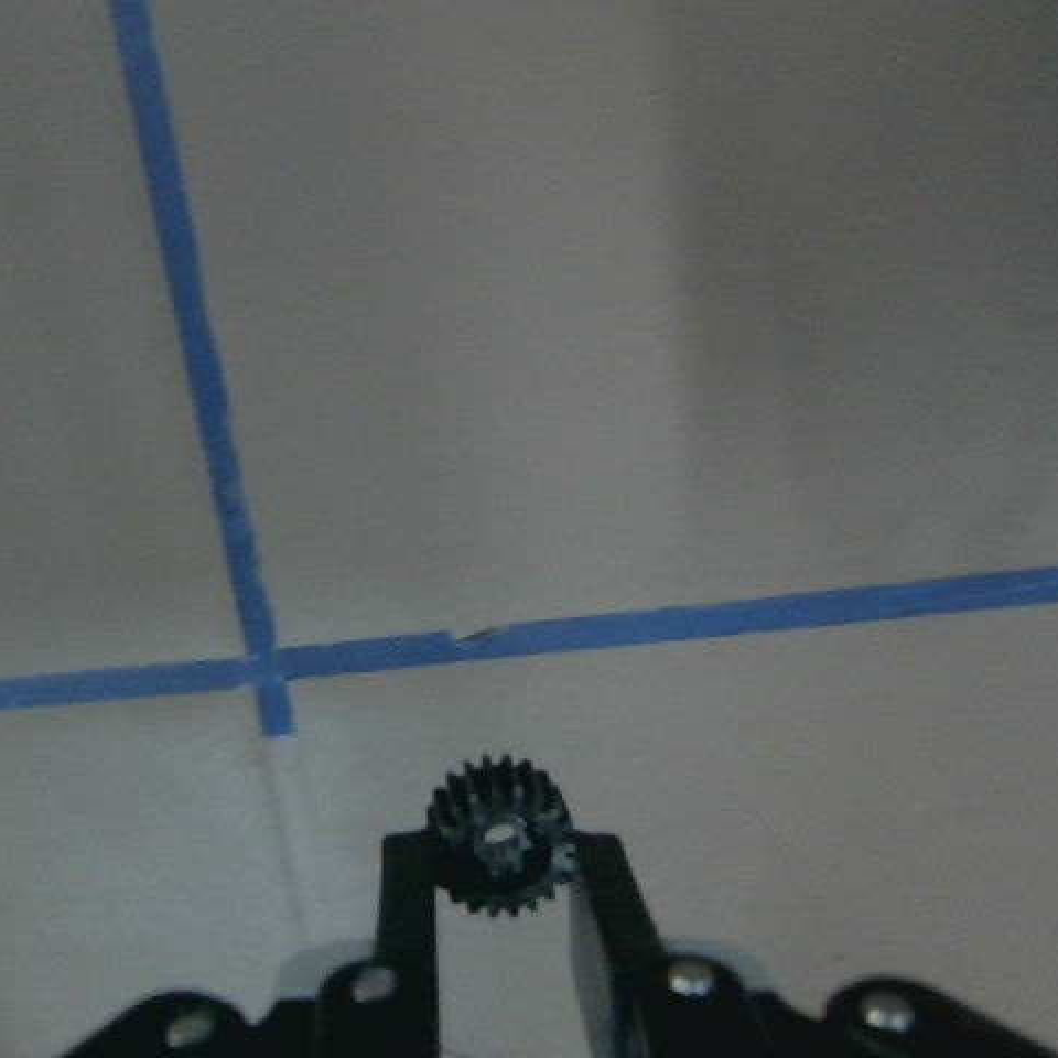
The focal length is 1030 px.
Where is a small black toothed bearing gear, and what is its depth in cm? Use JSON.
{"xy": [488, 849], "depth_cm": 14.9}
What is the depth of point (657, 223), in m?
0.22
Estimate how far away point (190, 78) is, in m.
0.22
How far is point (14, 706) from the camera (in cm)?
26.5
